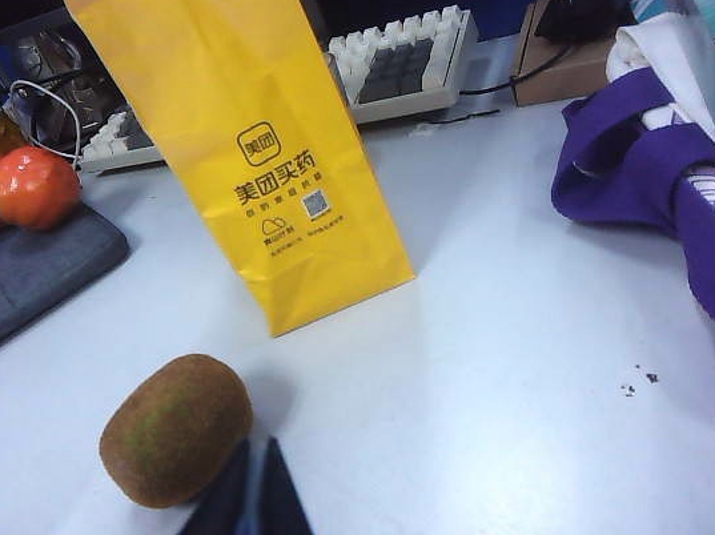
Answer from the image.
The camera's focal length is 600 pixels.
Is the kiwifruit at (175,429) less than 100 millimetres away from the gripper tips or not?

No

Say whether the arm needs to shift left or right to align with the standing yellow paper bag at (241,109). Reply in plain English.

Easy: left.

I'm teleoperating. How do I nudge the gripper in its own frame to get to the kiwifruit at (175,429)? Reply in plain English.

Using the gripper's own axes, the move from the fingertips to the kiwifruit at (175,429) is 54 millimetres to the left, 137 millimetres down and 114 millimetres forward.

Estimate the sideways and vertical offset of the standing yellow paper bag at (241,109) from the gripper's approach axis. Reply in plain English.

It's 31 millimetres to the left and 30 millimetres down.

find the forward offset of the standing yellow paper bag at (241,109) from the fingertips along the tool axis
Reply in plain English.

218 millimetres.

